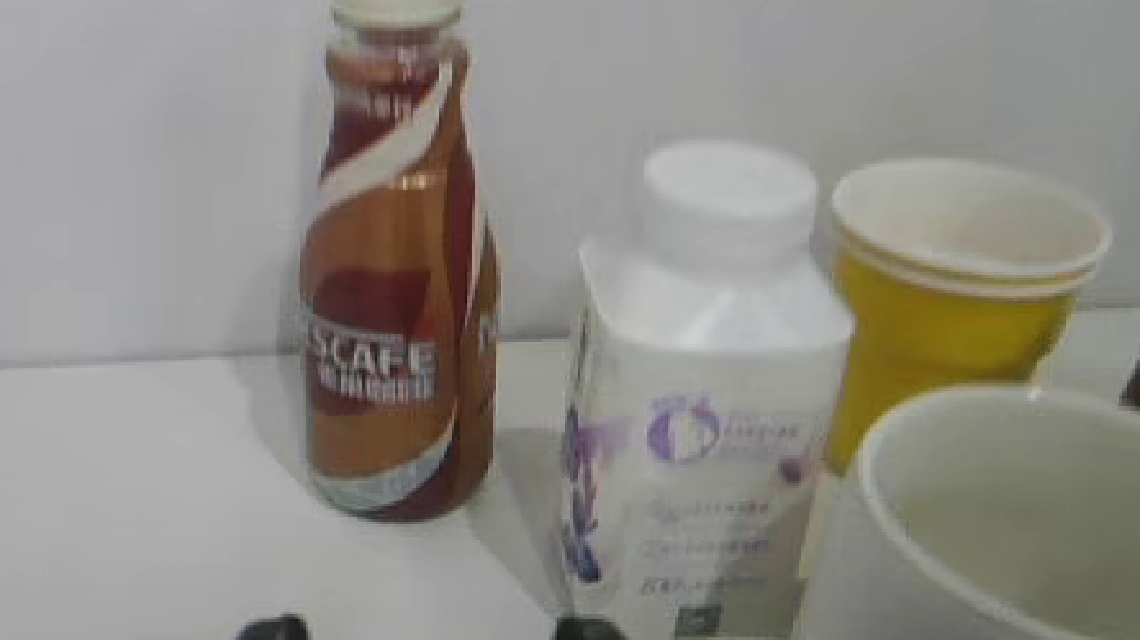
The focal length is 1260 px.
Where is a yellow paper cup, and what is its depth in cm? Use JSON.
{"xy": [938, 325], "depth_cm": 34.1}
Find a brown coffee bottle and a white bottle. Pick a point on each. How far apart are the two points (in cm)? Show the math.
Brown coffee bottle: at (401, 276), depth ~ 33.0 cm
White bottle: at (709, 345), depth ~ 27.7 cm
Offset across the image ~ 7.0 cm
Depth offset = 33.0 - 27.7 = 5.3 cm
Total distance = sqrt(offset across the image**2 + depth offset**2) = sqrt(7.0**2 + 5.3**2) = 8.8 cm
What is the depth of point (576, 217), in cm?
45.0
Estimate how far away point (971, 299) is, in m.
0.334
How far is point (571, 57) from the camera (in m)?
0.418
